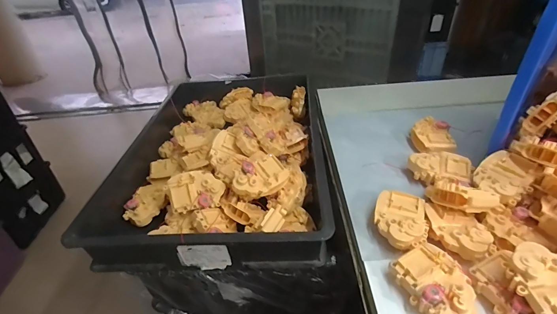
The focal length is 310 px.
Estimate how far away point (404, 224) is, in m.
0.436
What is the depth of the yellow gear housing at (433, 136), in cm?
60.3
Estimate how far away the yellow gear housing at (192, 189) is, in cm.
55.8
